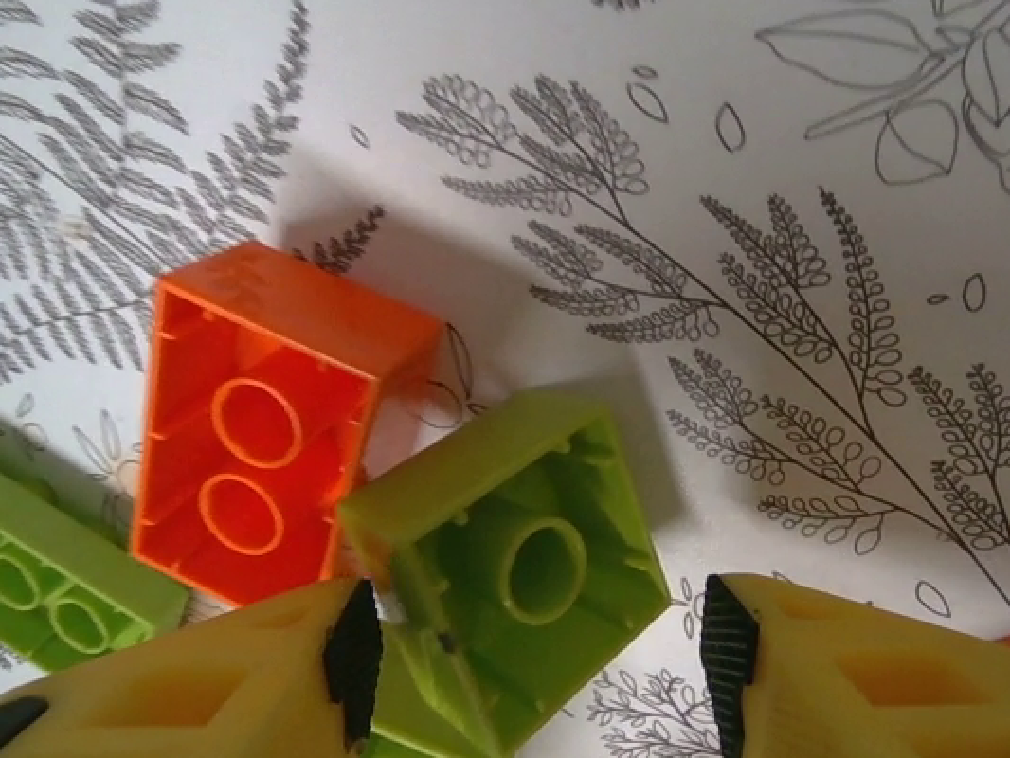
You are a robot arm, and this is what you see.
In pixel coordinates, is x of the lime green lego at 508,567 minus x of the orange lego at 273,423 positive or negative?
A) positive B) negative

A

After turning the picture upside down, would the orange lego at 273,423 end up nearer the bottom edge than the lime green lego at 508,567?
A) yes B) no

A

Suppose the orange lego at 273,423 and the lime green lego at 508,567 trade spots. Would the orange lego at 273,423 then be the one farther left in the image?
A) yes B) no

B

